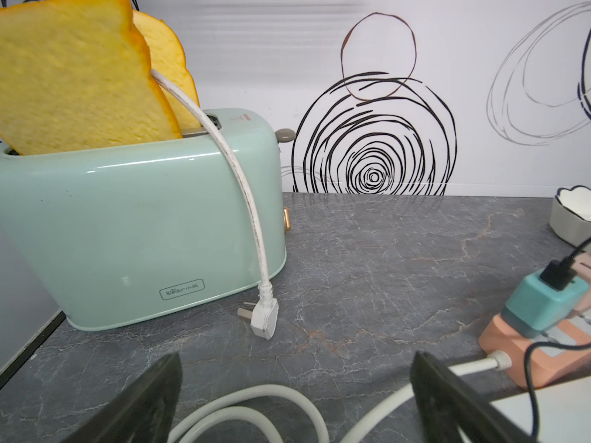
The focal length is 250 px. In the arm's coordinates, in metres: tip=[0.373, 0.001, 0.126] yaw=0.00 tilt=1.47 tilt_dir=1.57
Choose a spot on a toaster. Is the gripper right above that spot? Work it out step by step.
Toaster: at (135, 214)
Spot straight below the gripper: below the picture
Error right in the picture ≈ -0.121 m
Error up in the picture ≈ 0.108 m
Picture right, in the arm's axes = (cos(yaw), sin(yaw)) = (cos(0.00), sin(0.00)) = (1.000, 0.000)
Picture up, in the arm's axes = (-sin(yaw), cos(yaw)) = (0.000, 1.000)
Move = error right × picture right + error up × picture up = -0.121 × (1.000, 0.000) + 0.108 × (0.000, 1.000) = (-0.121, 0.108) m
New position = tip + move = (0.373, 0.001) + (-0.121, 0.108) = (0.252, 0.109) m
Distance to move = √((-0.121)² + 0.108²) = 0.162 m
Lined up (within 0.02 m)? 0.162 ≥ 0.02, so no
